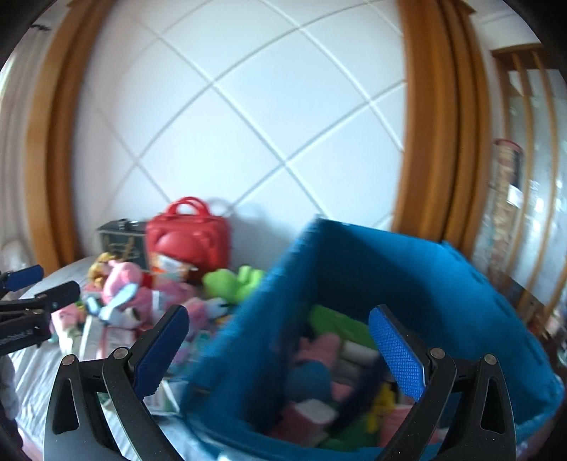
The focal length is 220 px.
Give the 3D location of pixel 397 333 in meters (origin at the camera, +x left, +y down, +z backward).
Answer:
(-0.051, 0.040, -0.080)

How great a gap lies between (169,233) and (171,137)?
0.342 metres

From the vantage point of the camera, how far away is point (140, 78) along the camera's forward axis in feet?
1.661

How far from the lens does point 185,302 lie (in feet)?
1.760

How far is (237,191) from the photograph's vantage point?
2.520 ft

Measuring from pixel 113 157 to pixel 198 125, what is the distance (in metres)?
0.352

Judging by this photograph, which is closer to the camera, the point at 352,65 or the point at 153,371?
the point at 153,371

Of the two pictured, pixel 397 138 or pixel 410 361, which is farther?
pixel 397 138

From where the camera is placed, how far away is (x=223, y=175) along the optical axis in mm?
736

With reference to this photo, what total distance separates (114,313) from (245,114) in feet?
2.376

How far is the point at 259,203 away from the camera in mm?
803

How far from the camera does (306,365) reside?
35.0cm

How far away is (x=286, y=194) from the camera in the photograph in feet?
2.654

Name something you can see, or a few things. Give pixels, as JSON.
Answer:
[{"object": "blue basket", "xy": [408, 270]}]

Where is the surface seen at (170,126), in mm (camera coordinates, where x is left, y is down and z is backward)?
(386, -402, -621)

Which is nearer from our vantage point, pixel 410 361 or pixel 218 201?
pixel 410 361

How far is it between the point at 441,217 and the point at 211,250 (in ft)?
2.759

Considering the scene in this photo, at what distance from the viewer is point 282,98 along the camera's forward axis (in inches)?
26.55
